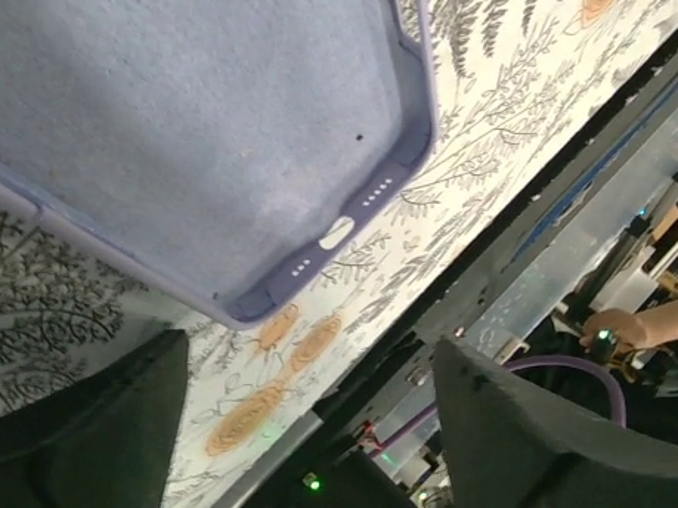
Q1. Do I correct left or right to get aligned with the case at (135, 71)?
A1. Pretty sure it's left.

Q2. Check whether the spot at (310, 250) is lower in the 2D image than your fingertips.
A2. No.

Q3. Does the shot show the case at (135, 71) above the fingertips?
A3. Yes.

